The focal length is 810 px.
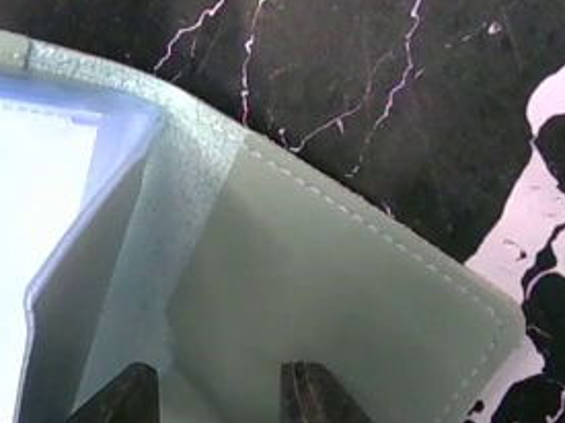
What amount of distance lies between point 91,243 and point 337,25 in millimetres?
56

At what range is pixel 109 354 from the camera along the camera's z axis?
0.542 ft

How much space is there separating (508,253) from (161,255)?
0.064 meters

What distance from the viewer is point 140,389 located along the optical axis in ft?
0.414

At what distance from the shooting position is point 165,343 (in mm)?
158

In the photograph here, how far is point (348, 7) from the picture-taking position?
13.5 centimetres

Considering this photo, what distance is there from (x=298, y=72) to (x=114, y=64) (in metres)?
0.033

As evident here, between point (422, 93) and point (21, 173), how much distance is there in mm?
65

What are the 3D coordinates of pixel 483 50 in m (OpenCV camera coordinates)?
(0.030, -0.024, 0.126)

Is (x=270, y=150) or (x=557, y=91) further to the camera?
(x=270, y=150)

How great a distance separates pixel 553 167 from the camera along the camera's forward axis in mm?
124

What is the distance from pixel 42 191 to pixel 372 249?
0.181 ft

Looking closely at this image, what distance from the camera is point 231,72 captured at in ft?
0.489

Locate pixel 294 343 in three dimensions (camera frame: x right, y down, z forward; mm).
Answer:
(2, 24, 146)

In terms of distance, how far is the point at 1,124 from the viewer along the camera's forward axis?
0.404 ft

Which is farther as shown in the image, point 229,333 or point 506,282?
point 229,333

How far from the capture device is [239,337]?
0.151m

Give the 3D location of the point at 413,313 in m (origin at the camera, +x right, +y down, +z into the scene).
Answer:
(0.022, 0.017, 0.135)

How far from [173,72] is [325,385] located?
6.7 centimetres

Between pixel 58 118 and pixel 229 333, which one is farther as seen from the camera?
pixel 229 333

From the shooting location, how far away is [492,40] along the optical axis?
125 mm
